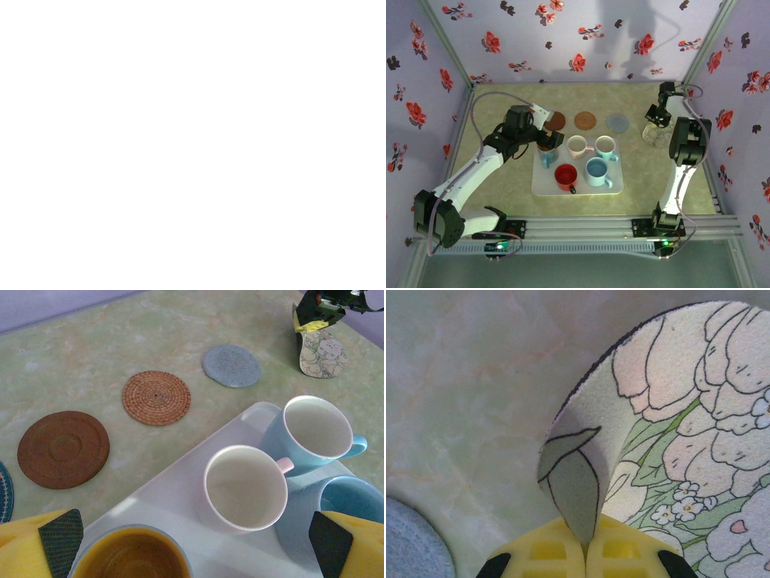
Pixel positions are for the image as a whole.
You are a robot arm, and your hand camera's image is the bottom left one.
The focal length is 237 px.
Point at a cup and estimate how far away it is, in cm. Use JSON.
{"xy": [129, 557], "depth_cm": 25.6}
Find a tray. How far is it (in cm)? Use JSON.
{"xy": [174, 494], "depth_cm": 30.4}
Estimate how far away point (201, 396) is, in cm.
39.3
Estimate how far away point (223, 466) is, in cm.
26.1
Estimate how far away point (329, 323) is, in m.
0.416
